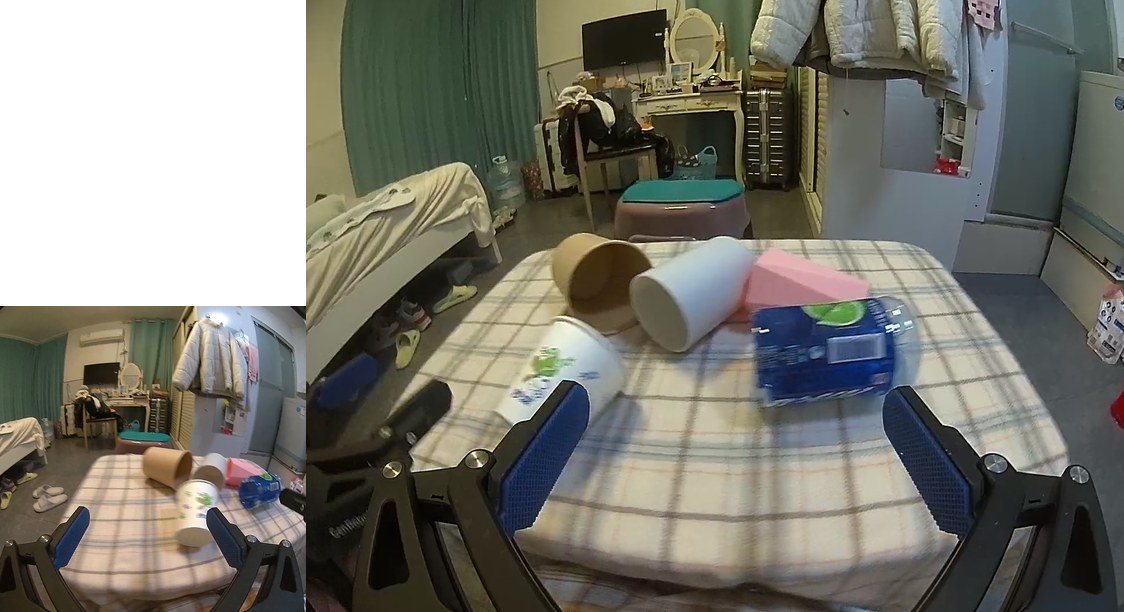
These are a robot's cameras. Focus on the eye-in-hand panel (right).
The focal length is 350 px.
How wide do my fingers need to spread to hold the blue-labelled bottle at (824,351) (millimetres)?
61 mm
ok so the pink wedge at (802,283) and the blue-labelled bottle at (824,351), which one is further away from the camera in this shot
The pink wedge
